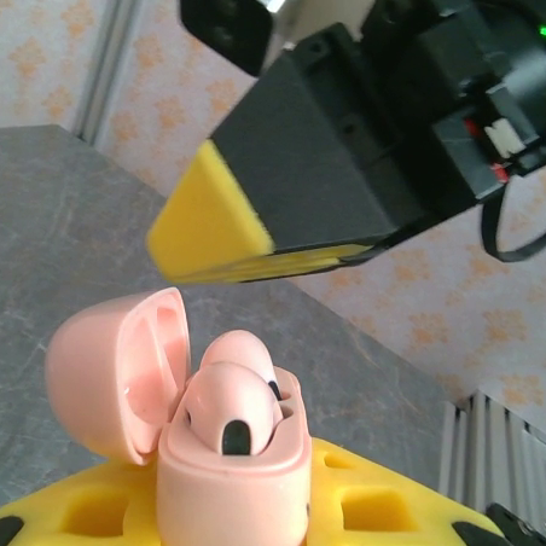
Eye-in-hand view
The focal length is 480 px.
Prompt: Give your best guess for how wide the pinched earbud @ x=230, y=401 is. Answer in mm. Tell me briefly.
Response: Side to side, the width of the pinched earbud @ x=230, y=401 is about 12 millimetres.

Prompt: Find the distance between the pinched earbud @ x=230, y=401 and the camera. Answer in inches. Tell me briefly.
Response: In this image, the depth of the pinched earbud @ x=230, y=401 is roughly 2.3 inches.

